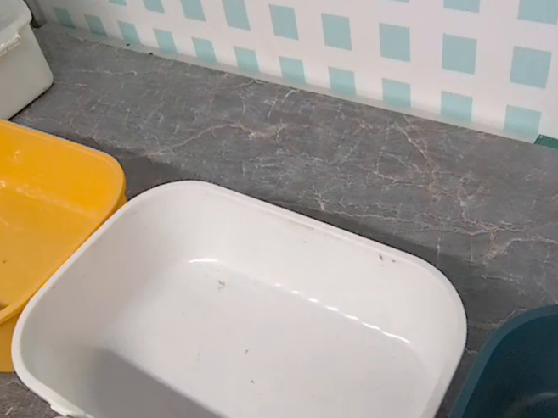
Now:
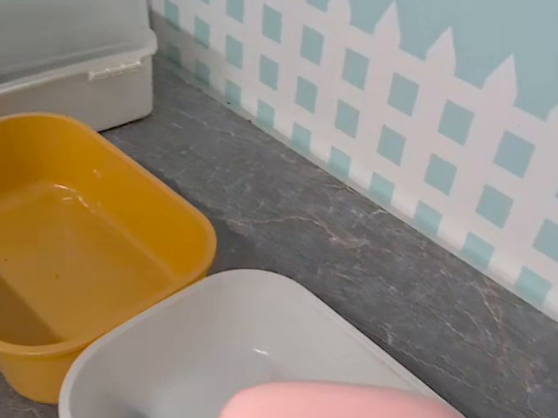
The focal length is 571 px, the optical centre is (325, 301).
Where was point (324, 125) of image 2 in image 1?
[219, 27]
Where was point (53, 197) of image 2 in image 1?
out of view
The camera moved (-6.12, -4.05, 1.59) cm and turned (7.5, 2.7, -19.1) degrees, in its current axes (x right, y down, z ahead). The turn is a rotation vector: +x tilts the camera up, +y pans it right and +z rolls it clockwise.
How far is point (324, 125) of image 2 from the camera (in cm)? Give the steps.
Same point in image 1: (219, 27)
Lens distortion: small, but non-square pixels can throw off triangulation
Depth by eye ≈ 63.0 cm
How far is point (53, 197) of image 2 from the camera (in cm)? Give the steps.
Same point in image 1: out of view, so can't triangulate
Depth by eye ≈ 51.0 cm
